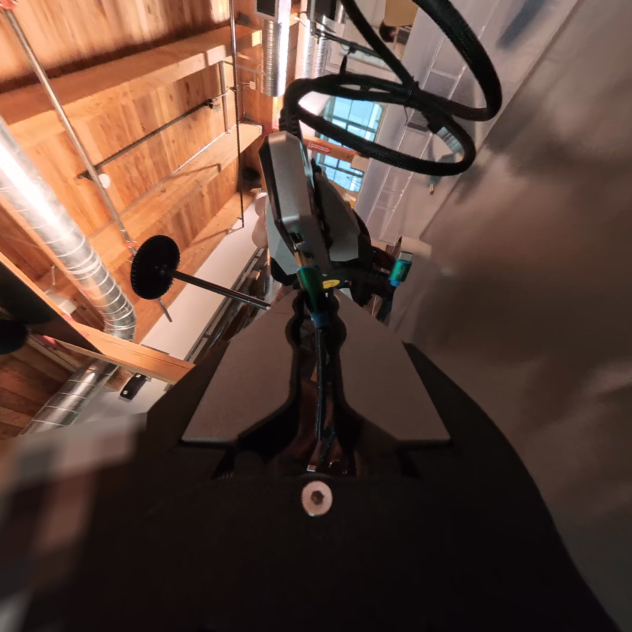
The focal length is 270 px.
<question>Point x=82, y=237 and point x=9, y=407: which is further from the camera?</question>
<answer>Point x=9, y=407</answer>
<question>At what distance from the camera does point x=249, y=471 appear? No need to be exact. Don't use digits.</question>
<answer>Six centimetres</answer>
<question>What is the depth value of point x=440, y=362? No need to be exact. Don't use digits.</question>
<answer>Twenty centimetres</answer>
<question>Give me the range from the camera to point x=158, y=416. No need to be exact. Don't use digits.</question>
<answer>Seven centimetres</answer>
